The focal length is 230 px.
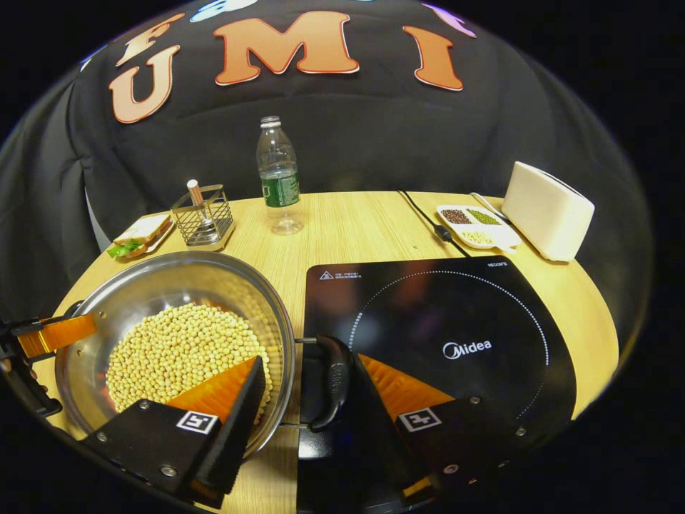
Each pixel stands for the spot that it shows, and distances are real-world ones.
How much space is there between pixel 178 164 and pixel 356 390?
80.3 cm

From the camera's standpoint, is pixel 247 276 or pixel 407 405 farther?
pixel 247 276

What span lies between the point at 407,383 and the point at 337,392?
0.04 meters

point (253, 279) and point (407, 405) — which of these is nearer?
point (407, 405)

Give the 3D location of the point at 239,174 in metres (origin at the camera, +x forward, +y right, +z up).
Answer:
(0.607, -0.303, 0.290)

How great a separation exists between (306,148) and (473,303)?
593mm

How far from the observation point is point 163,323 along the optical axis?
7.31 inches

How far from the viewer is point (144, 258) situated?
13.95 inches

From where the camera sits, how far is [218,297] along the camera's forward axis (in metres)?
0.21

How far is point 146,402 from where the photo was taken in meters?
0.05

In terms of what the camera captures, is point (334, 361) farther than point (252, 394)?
Yes

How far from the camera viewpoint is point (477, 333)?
0.17 meters

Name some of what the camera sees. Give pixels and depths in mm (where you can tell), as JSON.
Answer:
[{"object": "wire rack", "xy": [204, 218]}, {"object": "water bottle", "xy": [278, 178]}, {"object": "induction cooktop", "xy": [439, 321], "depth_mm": 185}, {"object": "white toaster", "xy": [546, 210]}, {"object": "power cord", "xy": [438, 228]}, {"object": "divided dish", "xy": [475, 227], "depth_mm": 410}]

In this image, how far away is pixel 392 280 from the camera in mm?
229

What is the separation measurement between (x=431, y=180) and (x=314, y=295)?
65.2 cm

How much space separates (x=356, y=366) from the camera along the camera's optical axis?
0.415 ft

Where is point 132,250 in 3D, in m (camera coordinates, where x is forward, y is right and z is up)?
(0.330, -0.434, 0.019)

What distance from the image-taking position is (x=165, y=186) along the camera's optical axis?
591 millimetres
